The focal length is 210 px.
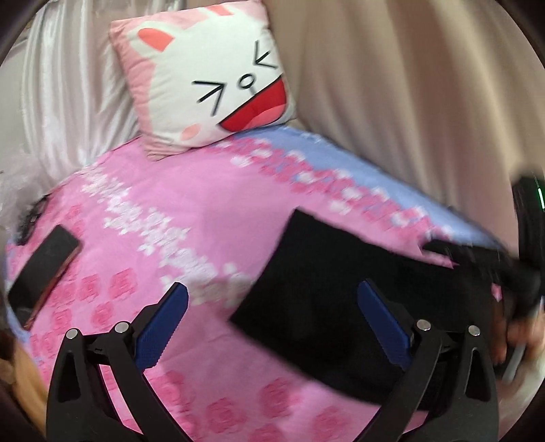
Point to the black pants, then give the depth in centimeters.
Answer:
[323,299], 19.1 centimeters

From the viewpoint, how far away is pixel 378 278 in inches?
8.47

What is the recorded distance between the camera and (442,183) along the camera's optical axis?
1.123ft

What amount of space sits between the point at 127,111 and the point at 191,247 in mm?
378

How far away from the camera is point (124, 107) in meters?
0.33

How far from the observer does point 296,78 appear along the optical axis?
0.39 metres

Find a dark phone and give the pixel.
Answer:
(41,262)

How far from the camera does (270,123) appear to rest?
1.493ft

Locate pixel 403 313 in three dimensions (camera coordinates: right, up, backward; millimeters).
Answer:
(57, -40, -70)

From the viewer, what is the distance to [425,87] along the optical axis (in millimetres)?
233

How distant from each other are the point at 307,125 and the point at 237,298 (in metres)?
0.44

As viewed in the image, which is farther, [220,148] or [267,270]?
[220,148]

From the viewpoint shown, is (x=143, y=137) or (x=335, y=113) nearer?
(x=143, y=137)

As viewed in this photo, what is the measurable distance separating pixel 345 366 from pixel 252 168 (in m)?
0.32

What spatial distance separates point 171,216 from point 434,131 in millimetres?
466

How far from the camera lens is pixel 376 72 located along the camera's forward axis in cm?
27.4

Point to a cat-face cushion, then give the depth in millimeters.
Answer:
(218, 88), 306 millimeters

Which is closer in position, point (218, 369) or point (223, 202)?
point (218, 369)

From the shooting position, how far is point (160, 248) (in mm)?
211

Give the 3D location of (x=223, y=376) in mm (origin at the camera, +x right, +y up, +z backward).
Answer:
(-39, -129, -134)

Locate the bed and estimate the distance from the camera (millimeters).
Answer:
(190, 218), 250 millimeters
